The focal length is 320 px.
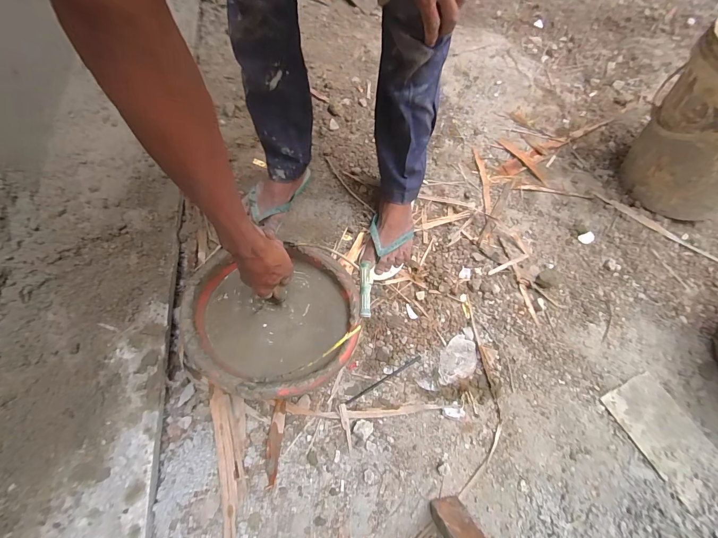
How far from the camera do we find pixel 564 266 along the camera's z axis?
0.82m

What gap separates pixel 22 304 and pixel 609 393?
4.026 ft

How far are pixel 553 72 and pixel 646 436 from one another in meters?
1.09

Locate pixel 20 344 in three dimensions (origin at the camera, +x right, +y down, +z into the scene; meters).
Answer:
(-0.636, 0.142, 0.608)

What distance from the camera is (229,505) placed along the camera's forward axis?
0.57 metres

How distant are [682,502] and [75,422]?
45.19 inches

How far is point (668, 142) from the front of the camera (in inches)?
32.14

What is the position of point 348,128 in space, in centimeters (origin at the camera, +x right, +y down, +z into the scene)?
(-3.2, -41.9, 96.2)

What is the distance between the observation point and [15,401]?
22.41 inches

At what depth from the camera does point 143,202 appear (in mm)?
765

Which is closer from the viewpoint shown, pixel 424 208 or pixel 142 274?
pixel 142 274

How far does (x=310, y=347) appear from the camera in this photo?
1.846 ft

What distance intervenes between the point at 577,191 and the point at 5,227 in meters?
1.35

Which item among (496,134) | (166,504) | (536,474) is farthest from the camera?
(496,134)

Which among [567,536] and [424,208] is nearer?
[567,536]

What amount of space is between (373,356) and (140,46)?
63.3 centimetres

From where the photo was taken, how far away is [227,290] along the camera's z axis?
23.61 inches

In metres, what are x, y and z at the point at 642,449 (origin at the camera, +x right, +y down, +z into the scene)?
(0.585, 0.372, 0.667)

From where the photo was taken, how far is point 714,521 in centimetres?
61.4

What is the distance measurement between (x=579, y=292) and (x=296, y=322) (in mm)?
699

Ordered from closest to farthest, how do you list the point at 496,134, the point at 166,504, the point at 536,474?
the point at 166,504 < the point at 536,474 < the point at 496,134

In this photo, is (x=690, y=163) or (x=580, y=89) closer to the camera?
(x=690, y=163)

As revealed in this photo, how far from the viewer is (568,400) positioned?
0.70 meters
